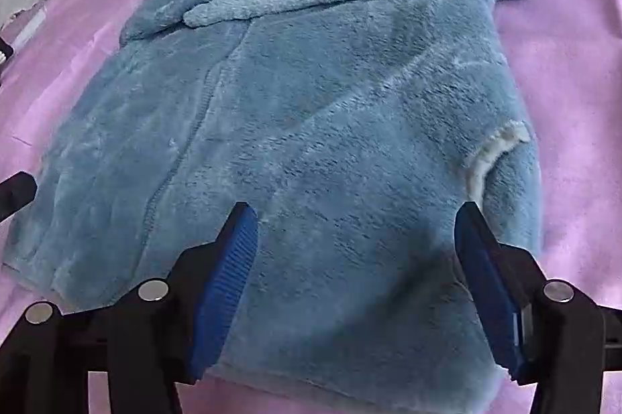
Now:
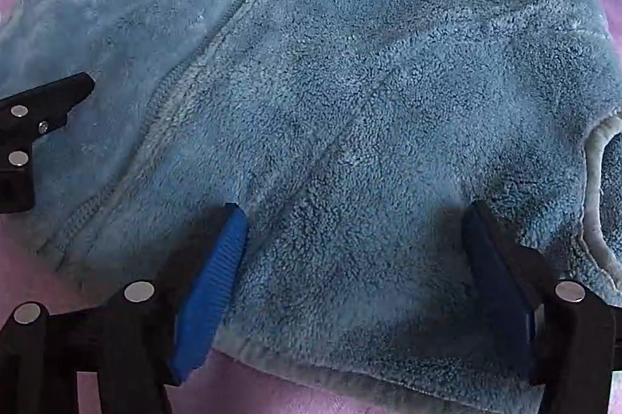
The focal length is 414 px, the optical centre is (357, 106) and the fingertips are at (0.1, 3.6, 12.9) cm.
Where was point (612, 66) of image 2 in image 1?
[493, 90]
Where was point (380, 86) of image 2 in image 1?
[291, 163]
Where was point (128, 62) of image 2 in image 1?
[128, 190]
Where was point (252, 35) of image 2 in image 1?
[206, 149]
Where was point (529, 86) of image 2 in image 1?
[419, 133]
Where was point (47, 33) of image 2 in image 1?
[69, 176]
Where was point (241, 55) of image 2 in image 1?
[198, 164]
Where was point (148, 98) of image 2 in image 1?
[144, 214]
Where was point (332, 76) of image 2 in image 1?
[260, 164]
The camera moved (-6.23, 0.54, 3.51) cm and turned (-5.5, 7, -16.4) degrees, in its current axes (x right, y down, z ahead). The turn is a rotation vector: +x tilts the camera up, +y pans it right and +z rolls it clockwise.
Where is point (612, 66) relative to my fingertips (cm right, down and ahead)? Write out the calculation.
Match in image 1: (493, 90)
Lens distortion: too large to triangulate
Depth ~ 14.0 cm
Right of the camera ~ 10.0 cm
Down from the camera ~ -1.6 cm
From the fingertips = (right, down, depth) - fingertips = (10.0, -1.6, 14.0) - (0.1, 3.6, 12.9) = (9.9, -5.2, 1.1) cm
Between the fingers? no
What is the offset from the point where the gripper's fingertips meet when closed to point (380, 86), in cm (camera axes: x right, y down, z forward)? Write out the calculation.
Match in image 1: (291, 163)
Lens distortion: small
With the camera's turn undone = (291, 163) rotated by (5.5, -7, 16.4) degrees = (231, 96)
Parallax in x = 231 - 380 = -149 px
Pixels from centre = 231 - 357 = -126 px
Depth = (focal length * move right - pixels from centre * move ahead) / parallax = (414 * (-6.23) - (-126) * 3.51) / (-149) = (-2579.22 - (-442.26)) / (-149) = -2136.96 / (-149) = 14.3 cm
Right of the camera = (x - centre x) * depth / focal length = (380 - 357) * 14.3 / 414 = 0.8 cm
Down from the camera = (y - centre y) * depth / focal length = (86 - 106) * 14.3 / 414 = -0.7 cm
From the fingertips = (right, down, depth) - fingertips = (0.8, -0.7, 14.3) - (0.1, 3.6, 12.9) = (0.7, -4.3, 1.4) cm
Between the fingers? no
